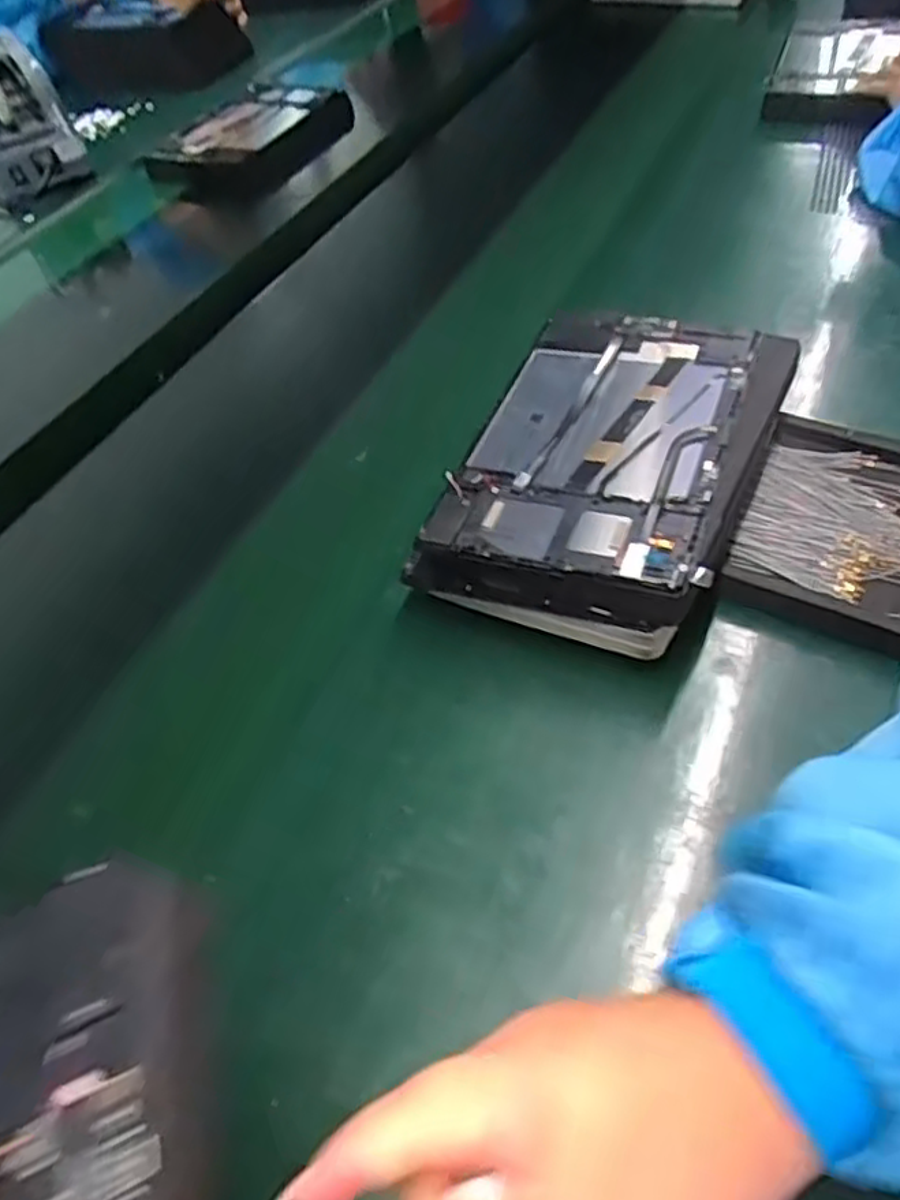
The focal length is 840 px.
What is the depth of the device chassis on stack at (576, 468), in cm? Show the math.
Opposite edges: (664, 319), (546, 634)
Real size ≈ 21.5 cm
Apparent size = √((664 - 546)² + (634 - 319)²) = 336 px
Depth = focal length · real size / apparent size = 840 · 21.5 / 336 = 53.8 cm
